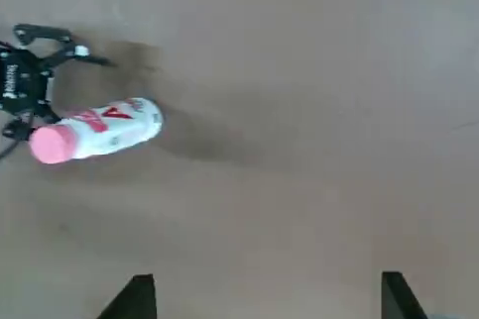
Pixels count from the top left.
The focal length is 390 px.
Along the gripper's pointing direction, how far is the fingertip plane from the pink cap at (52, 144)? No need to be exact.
23 cm forward.
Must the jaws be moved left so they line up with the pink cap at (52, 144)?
Yep.
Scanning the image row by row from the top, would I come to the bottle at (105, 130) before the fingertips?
Yep.
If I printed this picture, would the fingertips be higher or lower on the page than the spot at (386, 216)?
The fingertips are lower in the picture.
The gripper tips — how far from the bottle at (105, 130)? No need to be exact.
About 35 cm from the bottle at (105, 130).
